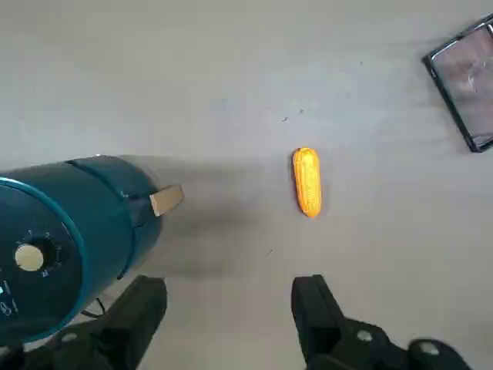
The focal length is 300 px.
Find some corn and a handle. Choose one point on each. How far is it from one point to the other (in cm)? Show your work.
Corn: pixel (307, 183), depth ≈ 55.1 cm
Handle: pixel (166, 199), depth ≈ 51.5 cm
Difference in the image plane ≈ 25.3 cm
Depth difference = 55.1 − 51.5 = 3.6 cm
Total distance = √(difference in the image plane² + depth difference²) = √(25.3² + 3.6²) = 25.6 cm
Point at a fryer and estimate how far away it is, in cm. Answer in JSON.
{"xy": [65, 240], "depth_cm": 34.4}
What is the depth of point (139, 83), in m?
0.563
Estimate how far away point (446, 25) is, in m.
0.536
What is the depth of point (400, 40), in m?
0.542
